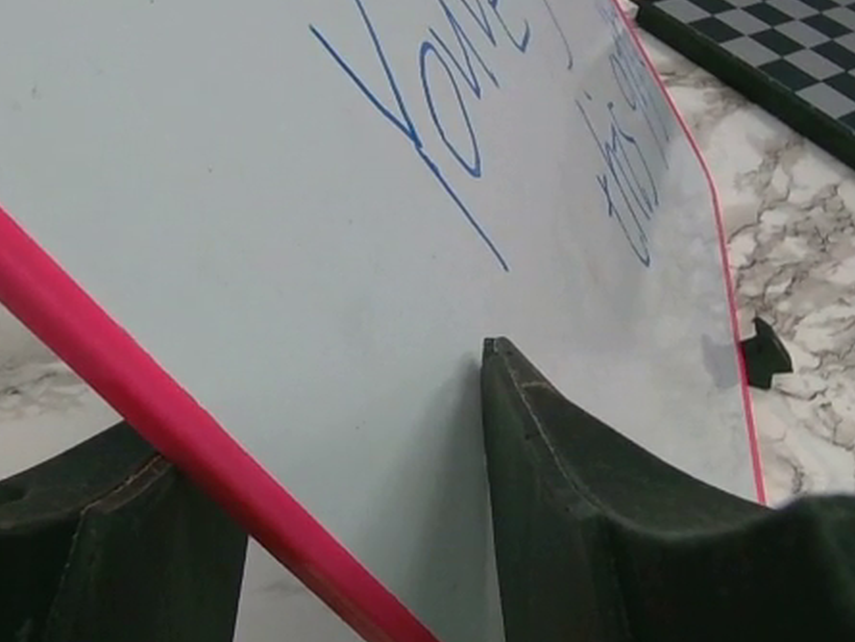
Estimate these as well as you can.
- the whiteboard at pixel column 277, row 100 side-to-side offset from the jaws: Left 1.5 cm
- the whiteboard at pixel column 277, row 100 depth along approach from the fingertips: 2.2 cm
